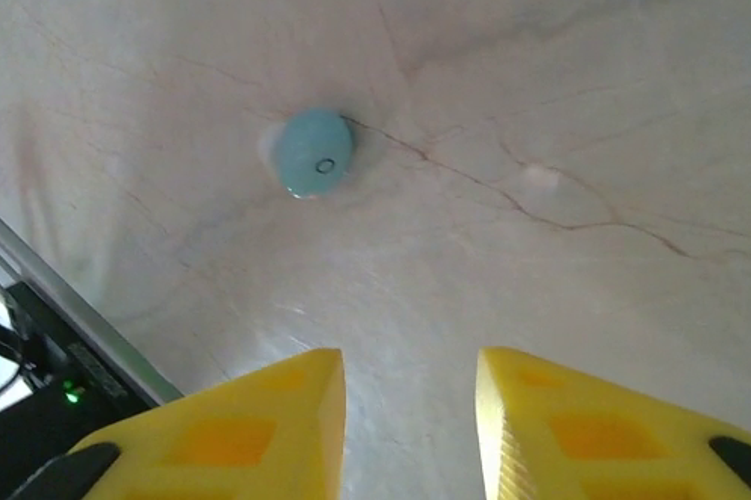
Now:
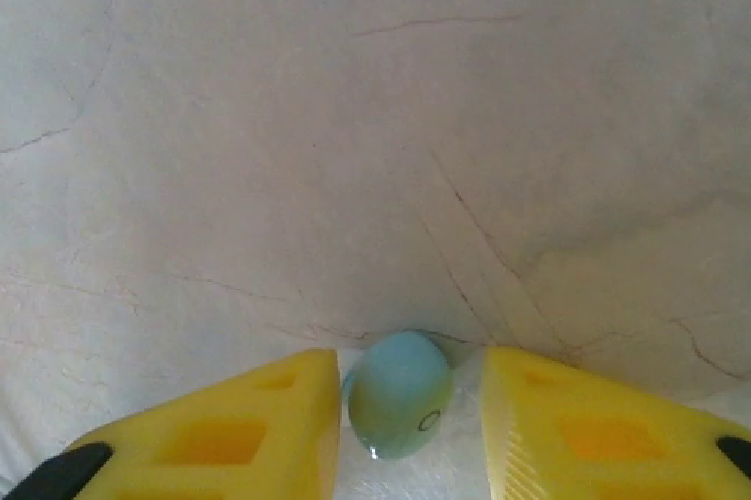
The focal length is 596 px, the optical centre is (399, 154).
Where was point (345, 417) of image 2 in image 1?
[279, 184]
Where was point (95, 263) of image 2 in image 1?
[133, 45]
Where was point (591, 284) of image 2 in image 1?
[448, 86]
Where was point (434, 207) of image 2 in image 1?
[365, 18]
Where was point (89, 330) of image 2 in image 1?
[116, 104]
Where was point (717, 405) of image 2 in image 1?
[507, 187]
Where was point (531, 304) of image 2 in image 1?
[411, 99]
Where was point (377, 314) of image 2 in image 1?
[315, 101]
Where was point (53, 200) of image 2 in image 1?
out of view
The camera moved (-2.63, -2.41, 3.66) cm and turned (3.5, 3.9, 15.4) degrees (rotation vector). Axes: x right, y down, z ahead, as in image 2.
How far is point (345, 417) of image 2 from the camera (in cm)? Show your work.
Same point in image 1: (279, 184)
Lens distortion: small
Corrected for the turn = (279, 184) rotated by (-3.5, -3.9, -15.4) degrees = (253, 258)
Parallax in y = 258 - 417 = -159 px
Pixels from centre = 258 - 154 = 104 px
Depth = (focal length × move down - pixels from centre × move ahead) / parallax = (596 × (-2.41) - 104 × 3.66) / (-159) = (-1436.36 - 380.64) / (-159) = -1817 / (-159) = 11.4 cm
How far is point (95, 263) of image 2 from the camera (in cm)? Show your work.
Same point in image 1: (133, 45)
Lens distortion: small
Corrected for the turn = (133, 45) rotated by (-3.5, -3.9, -15.4) degrees = (70, 161)
Parallax in y = 161 - 263 = -102 px
Pixels from centre = 161 - 154 = 7 px
Depth = (focal length × move down - pixels from centre × move ahead) / parallax = (596 × (-2.41) - 7 × 3.66) / (-102) = (-1436.36 - 25.62) / (-102) = -1461.98 / (-102) = 14.3 cm
